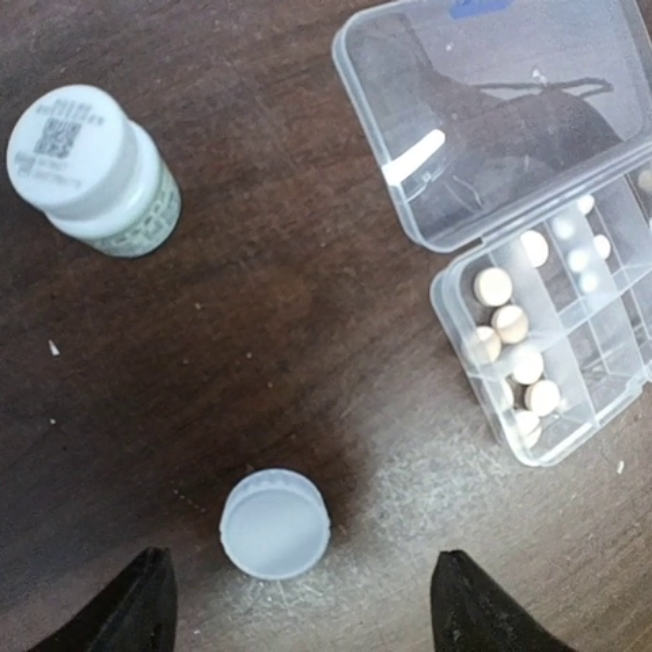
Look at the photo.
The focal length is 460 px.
Question: Reading the picture like a line of English text, which of the white cap seen at (275, 529) or the small bottle seen at (84, 163) would you reach first?
Answer: the small bottle

Question: In a left-right mirrored copy of the photo, which side of the small bottle seen at (84, 163) is the white cap seen at (275, 529) on, left or right?
Answer: left

